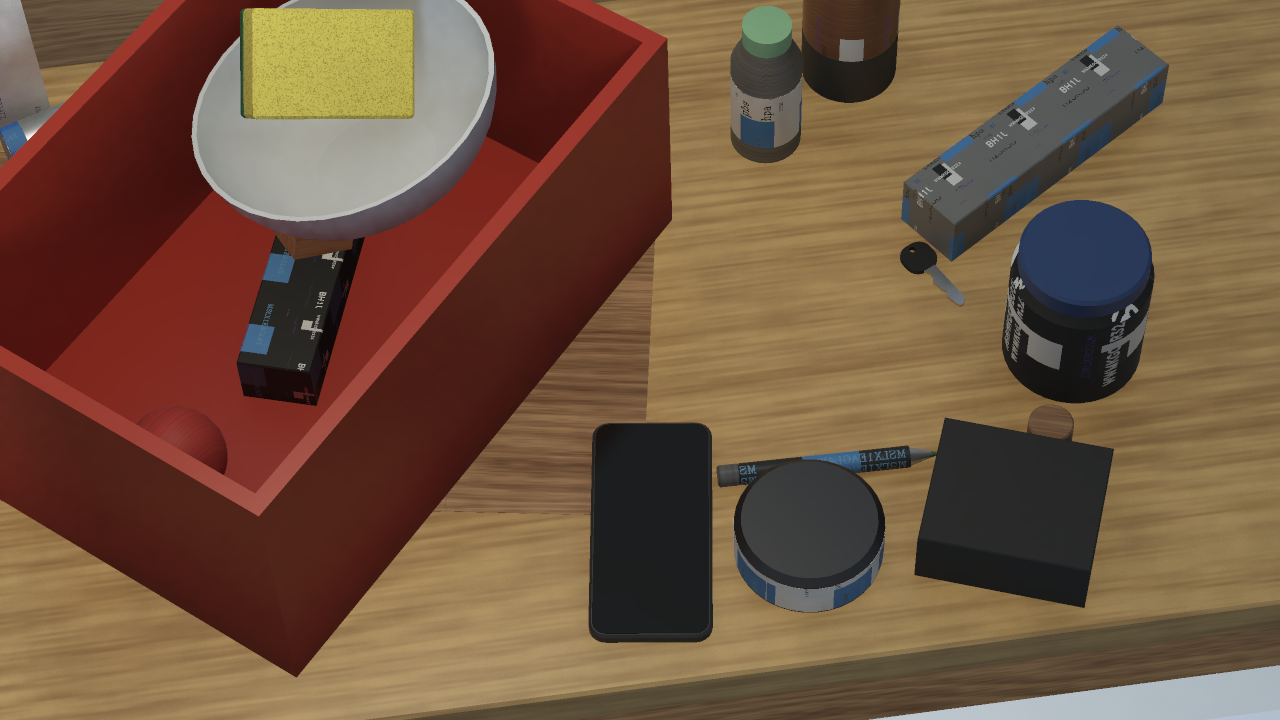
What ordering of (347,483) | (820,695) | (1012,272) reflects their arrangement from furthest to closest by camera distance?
(820,695) → (1012,272) → (347,483)

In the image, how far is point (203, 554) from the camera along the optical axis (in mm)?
1704

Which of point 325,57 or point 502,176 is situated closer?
point 325,57

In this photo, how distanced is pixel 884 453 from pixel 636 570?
6.33 inches

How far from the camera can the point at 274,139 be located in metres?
1.854

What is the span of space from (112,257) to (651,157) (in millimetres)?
327

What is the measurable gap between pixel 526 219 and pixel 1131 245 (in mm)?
345

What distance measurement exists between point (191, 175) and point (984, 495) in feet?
1.720

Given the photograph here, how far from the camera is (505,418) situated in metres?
1.849

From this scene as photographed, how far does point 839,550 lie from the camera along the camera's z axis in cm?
175.7

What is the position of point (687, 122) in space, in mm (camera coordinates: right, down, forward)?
(30, -149, 1978)

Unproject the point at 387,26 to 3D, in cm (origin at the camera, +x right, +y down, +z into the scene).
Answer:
(-14.5, -19.2, 182.0)

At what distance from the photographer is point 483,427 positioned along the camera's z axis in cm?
182.6

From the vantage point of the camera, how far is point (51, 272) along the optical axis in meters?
1.831

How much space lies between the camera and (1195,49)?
6.566 feet

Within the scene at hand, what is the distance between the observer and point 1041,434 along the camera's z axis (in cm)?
180.4

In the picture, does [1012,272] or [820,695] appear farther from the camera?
[820,695]
